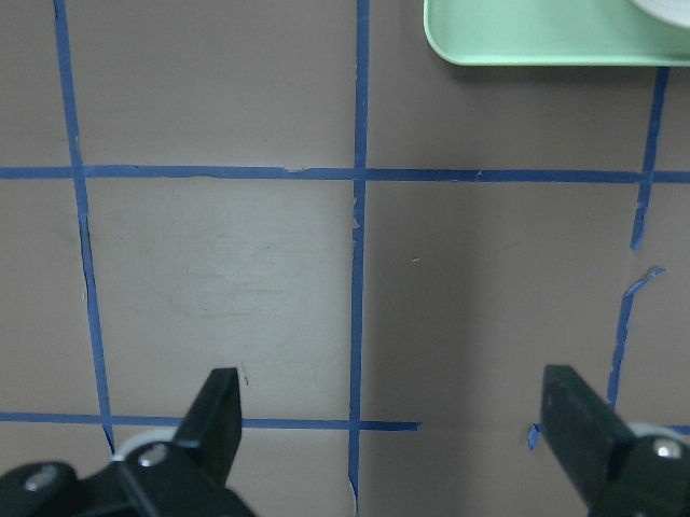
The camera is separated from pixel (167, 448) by 103mm.
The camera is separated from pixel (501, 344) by 457mm.
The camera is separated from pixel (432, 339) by 457mm.
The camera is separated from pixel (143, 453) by 98mm.
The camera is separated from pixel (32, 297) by 454mm.
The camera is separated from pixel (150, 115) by 414mm.
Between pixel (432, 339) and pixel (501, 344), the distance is 63mm.
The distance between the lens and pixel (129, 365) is 468mm.
